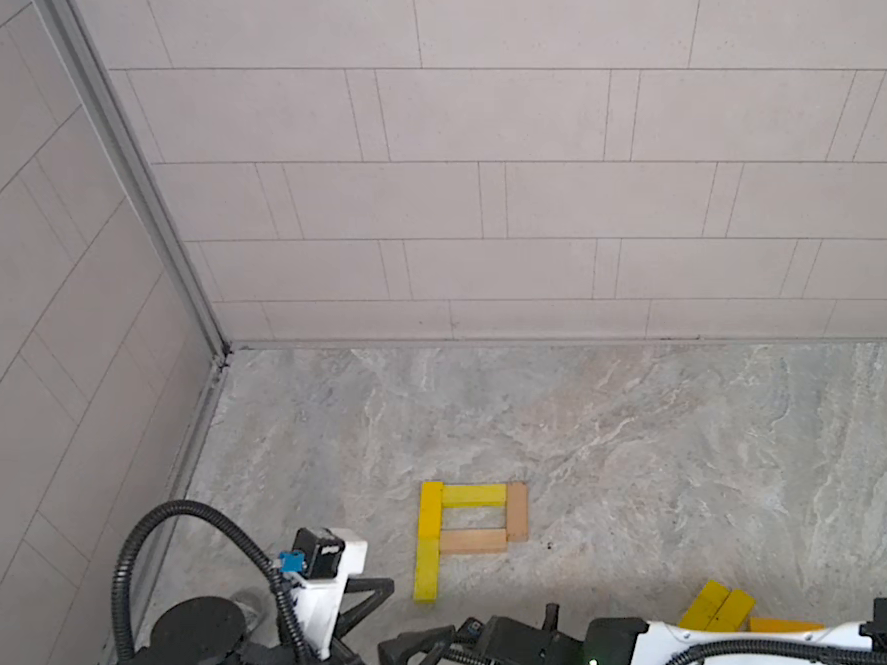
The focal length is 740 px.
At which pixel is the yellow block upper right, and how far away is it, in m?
(452, 494), 1.041 m
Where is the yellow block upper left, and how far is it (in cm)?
(429, 492), 102.5 cm
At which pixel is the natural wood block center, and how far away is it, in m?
(519, 490), 1.030 m
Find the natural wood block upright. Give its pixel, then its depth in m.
(461, 539), 0.986 m
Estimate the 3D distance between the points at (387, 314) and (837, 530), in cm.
75.9
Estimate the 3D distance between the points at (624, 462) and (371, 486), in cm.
36.8
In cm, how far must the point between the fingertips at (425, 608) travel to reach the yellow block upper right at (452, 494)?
41.0
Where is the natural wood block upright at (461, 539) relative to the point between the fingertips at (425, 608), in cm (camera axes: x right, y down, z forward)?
-0.6, 0.5, 35.2
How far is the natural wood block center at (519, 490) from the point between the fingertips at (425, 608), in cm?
40.5
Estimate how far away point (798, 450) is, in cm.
109.4
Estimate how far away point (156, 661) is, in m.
0.451
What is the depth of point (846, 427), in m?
1.126
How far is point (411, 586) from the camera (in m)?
0.942
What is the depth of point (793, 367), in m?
1.199
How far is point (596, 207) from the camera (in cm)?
106.8
